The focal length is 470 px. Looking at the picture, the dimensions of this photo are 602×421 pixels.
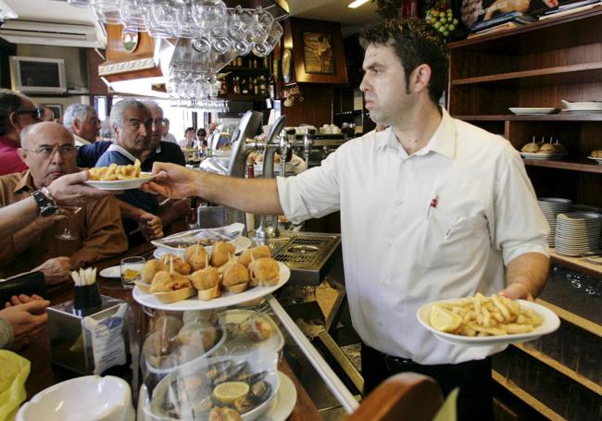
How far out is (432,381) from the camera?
0.41m

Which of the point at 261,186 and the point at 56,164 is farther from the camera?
the point at 56,164

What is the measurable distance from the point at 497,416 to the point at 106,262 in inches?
93.2

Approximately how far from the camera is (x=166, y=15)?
2.64 metres

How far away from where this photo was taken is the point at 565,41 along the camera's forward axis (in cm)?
283

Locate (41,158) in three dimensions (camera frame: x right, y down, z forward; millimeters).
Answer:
(-1198, -239, 2156)

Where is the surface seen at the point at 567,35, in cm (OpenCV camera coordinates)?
(155, -102, 273)

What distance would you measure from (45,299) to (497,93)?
306 cm

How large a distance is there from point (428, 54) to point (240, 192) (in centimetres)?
82

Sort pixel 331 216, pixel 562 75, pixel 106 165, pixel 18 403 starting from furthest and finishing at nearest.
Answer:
pixel 331 216 → pixel 106 165 → pixel 562 75 → pixel 18 403

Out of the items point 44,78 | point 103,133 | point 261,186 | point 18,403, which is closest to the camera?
point 18,403

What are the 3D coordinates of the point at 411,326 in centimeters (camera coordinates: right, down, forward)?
(36, 37, 151)

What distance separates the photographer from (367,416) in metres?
0.38

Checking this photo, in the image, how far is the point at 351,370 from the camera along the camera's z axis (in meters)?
1.71

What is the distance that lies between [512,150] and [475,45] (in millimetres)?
1906

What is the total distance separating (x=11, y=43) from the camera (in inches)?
346

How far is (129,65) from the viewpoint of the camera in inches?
184

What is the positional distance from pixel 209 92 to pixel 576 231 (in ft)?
12.0

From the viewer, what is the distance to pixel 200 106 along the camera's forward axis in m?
5.91

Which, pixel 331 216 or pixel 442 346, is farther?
pixel 331 216

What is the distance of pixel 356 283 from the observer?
167 centimetres

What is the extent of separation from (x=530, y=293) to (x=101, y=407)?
3.57 ft

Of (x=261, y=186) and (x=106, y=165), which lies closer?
(x=261, y=186)
